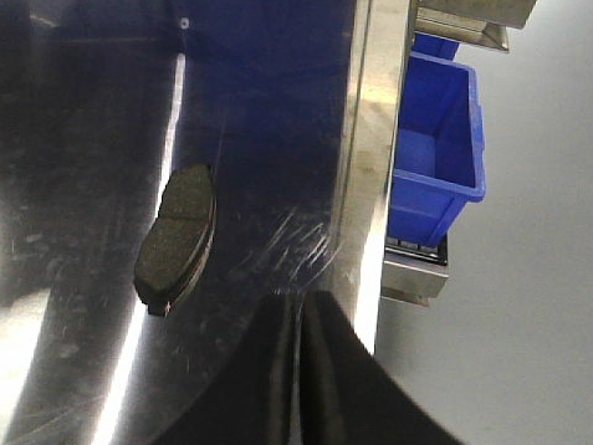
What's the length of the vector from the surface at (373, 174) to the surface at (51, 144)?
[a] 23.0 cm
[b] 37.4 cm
[a] 23.0 cm
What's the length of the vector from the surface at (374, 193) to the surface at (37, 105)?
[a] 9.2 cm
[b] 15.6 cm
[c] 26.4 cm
[c] 26.4 cm
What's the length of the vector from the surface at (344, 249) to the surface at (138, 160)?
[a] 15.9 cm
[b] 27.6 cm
[a] 15.9 cm
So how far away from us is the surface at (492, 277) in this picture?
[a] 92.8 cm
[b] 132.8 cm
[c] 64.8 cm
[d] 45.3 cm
[b] 132.8 cm
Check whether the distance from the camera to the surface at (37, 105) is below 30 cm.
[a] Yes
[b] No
[b] No
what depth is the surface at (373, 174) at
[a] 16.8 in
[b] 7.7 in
[a] 16.8 in
